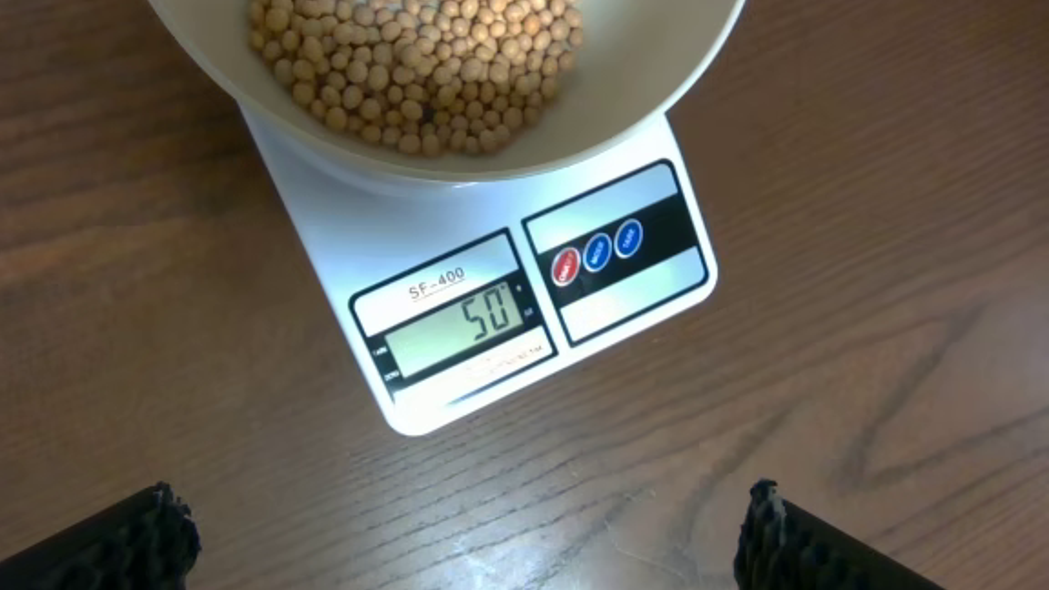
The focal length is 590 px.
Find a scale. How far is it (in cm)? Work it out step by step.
Position in the image: (496, 277)
Edges: (319, 280), (665, 121)
Span in pixels = √((665 − 319)² + (280 − 121)²) = 381 px
Physical span ≈ 15.0 cm
Depth = focal length × physical span ÷ span in pixels = 590 × 15.0 ÷ 381 = 23.2 cm
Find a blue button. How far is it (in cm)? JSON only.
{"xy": [631, 235], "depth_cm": 24.0}
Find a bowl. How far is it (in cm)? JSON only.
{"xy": [654, 31], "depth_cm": 18.3}
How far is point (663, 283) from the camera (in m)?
0.245
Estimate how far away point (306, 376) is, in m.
0.241
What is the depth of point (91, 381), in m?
0.229
